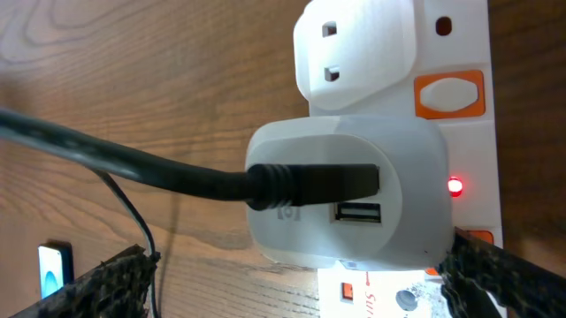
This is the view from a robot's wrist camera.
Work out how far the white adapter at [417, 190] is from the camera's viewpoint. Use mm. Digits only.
74
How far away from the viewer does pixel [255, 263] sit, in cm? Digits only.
17.4
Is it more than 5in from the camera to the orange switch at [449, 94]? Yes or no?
No.
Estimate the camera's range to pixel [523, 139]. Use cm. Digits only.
10.5
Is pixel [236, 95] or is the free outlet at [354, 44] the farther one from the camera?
pixel [236, 95]
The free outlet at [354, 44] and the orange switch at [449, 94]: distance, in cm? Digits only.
3.8
